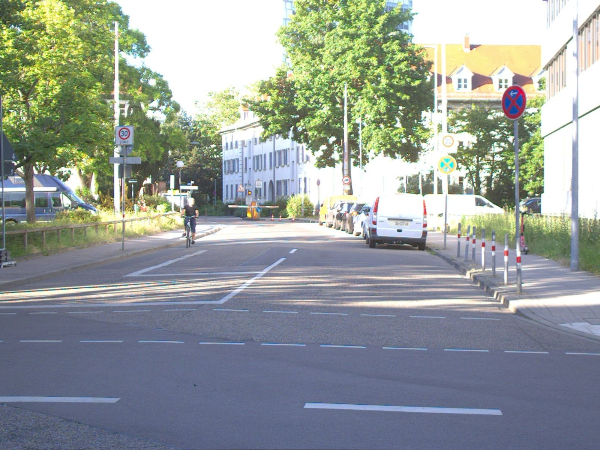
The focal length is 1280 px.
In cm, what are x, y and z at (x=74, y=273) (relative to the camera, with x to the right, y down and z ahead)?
(-519, 112, 2951)

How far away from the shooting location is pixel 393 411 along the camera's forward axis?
31.9ft

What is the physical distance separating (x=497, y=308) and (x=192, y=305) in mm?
4807

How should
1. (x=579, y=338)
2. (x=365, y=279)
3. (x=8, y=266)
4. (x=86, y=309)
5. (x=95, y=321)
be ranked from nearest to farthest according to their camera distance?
1. (x=579, y=338)
2. (x=95, y=321)
3. (x=86, y=309)
4. (x=365, y=279)
5. (x=8, y=266)

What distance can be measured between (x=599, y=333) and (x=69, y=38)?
2892 cm

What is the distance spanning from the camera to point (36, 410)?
31.3 ft

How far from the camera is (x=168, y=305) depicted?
19.6m

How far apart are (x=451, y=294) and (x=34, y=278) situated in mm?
8909

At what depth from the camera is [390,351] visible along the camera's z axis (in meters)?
13.9

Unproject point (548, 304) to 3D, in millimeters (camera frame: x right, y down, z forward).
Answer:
(3830, 1213, 19873)

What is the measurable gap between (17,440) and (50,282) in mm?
18755

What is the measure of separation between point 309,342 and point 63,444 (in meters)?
6.48

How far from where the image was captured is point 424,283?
25.4 m

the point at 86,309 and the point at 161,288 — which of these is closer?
the point at 86,309

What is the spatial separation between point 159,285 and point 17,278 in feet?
11.6

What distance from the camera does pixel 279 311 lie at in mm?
18460

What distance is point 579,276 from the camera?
25.7 metres

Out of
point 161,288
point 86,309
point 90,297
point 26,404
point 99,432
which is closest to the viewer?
point 99,432

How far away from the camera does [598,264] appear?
27.8 metres

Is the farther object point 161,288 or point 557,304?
point 161,288

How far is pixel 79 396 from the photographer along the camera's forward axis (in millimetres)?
10258

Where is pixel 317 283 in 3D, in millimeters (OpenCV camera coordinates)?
(331, 1114, 24542)

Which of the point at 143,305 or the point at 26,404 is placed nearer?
the point at 26,404
